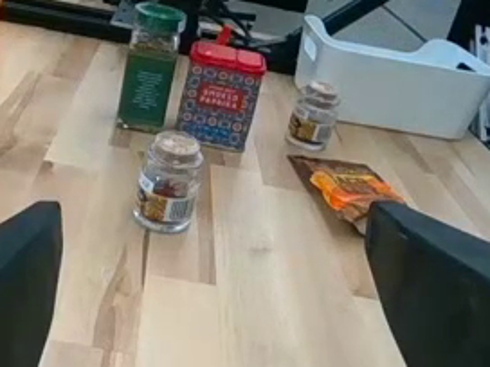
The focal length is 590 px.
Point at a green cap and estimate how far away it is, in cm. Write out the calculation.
Position in the image: (161, 18)
Opposite edges: (136, 17), (184, 17)
Apparent size = 184 - 136 = 48 px
Actual size ≈ 4.1 cm
Distance = focal length × actual size / apparent size = 590 × 4.1 / 48 = 50.4 cm
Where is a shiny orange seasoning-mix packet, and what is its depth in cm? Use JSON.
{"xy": [348, 186], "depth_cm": 47.6}
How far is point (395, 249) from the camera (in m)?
0.095
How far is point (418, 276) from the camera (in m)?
0.088
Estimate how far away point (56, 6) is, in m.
0.787
